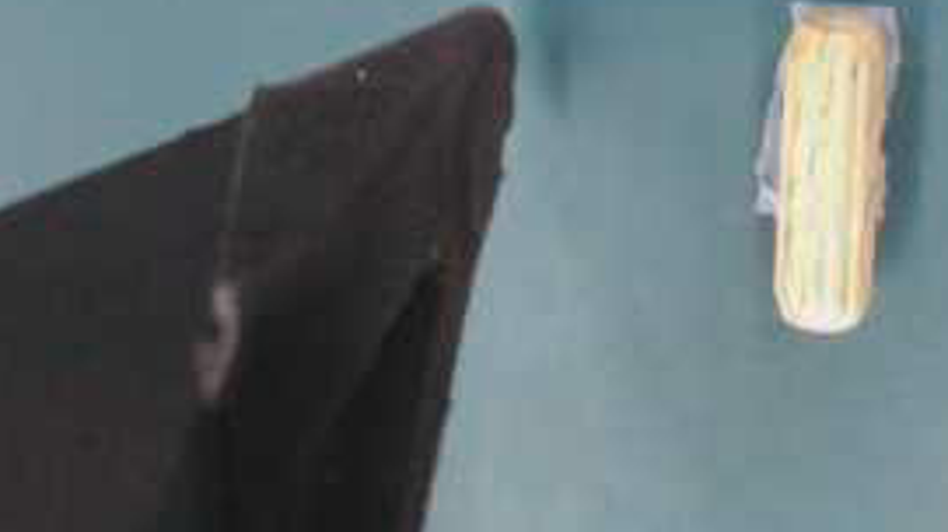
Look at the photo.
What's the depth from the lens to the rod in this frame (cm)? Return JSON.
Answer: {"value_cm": 15.1}
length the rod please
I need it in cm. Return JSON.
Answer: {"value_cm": 2.2}
